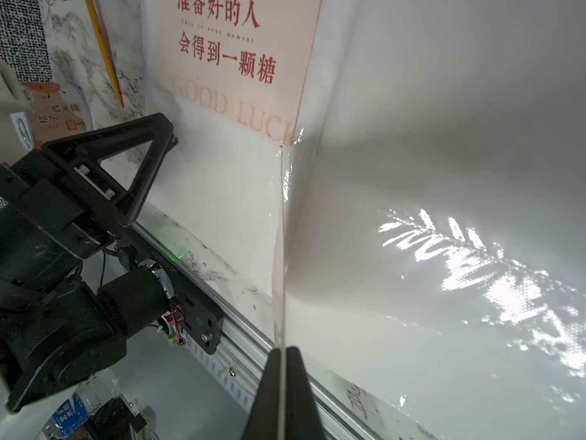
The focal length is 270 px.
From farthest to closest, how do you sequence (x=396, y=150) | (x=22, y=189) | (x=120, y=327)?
(x=120, y=327), (x=22, y=189), (x=396, y=150)

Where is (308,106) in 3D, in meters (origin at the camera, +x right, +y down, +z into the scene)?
(0.009, -0.060, 0.154)

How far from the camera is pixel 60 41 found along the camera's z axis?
12.54 inches

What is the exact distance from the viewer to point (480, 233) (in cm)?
12.5

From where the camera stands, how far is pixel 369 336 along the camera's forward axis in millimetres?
184

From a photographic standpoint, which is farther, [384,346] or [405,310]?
[384,346]

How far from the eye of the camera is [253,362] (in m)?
0.301

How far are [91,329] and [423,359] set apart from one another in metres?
0.272

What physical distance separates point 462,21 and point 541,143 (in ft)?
0.169

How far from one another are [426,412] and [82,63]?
456 mm

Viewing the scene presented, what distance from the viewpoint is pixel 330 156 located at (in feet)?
0.507

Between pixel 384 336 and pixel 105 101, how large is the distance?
0.356m

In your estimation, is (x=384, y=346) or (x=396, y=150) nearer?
(x=396, y=150)

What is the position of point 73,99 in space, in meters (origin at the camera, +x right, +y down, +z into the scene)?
(-0.264, -0.136, 0.318)

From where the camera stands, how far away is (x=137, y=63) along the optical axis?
0.818 ft

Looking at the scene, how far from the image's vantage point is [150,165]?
19.9 centimetres

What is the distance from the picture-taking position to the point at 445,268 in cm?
13.8

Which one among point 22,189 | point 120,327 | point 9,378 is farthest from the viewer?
point 120,327

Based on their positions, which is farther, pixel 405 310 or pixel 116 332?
pixel 116 332

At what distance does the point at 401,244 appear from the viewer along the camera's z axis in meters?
0.145

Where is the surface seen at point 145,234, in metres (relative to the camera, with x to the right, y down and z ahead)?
(-0.189, 0.017, 0.348)

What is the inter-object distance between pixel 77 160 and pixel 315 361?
226 millimetres

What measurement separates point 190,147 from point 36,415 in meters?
0.268
